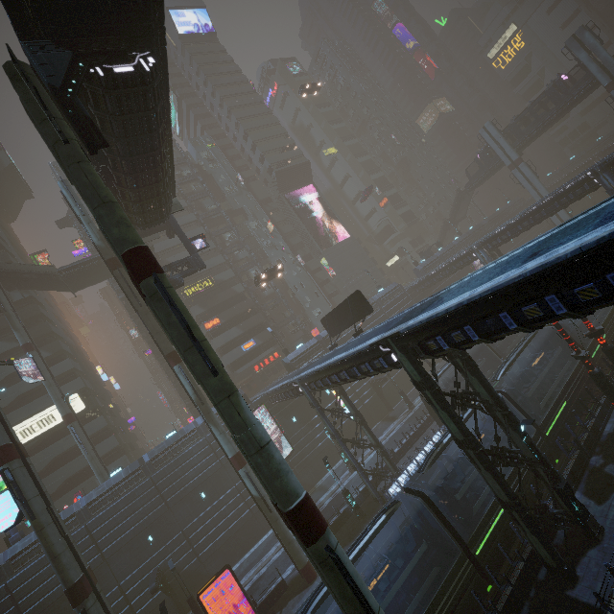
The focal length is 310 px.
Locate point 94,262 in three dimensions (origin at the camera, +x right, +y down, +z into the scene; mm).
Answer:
(-28120, -5903, 40625)

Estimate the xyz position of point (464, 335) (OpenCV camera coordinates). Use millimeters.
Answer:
(5414, 971, 10531)

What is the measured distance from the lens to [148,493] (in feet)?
98.6

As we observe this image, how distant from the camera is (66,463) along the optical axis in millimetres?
38656

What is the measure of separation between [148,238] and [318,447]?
1277 inches

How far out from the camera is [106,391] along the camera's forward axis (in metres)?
52.2

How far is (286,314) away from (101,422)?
31841 mm

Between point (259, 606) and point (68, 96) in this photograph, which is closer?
point (68, 96)

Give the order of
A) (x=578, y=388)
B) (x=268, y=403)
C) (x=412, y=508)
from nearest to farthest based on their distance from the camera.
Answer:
(x=412, y=508) → (x=578, y=388) → (x=268, y=403)

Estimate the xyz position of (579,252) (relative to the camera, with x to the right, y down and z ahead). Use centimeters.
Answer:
(566, -112, 637)

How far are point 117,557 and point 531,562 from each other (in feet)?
108

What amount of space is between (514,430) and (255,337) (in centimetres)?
3923

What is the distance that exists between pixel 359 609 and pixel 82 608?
60.8ft

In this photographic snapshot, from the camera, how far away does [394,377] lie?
4391 cm

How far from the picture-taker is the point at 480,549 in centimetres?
1422

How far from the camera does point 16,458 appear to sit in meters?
18.7

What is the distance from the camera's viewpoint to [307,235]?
62031 mm

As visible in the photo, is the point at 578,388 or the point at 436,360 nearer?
the point at 578,388

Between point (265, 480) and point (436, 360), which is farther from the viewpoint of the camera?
point (436, 360)

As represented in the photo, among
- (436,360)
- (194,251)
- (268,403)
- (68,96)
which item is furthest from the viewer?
(436,360)

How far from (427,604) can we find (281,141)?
7004 centimetres

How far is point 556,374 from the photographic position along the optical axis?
74.9ft

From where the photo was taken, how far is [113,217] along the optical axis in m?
9.70
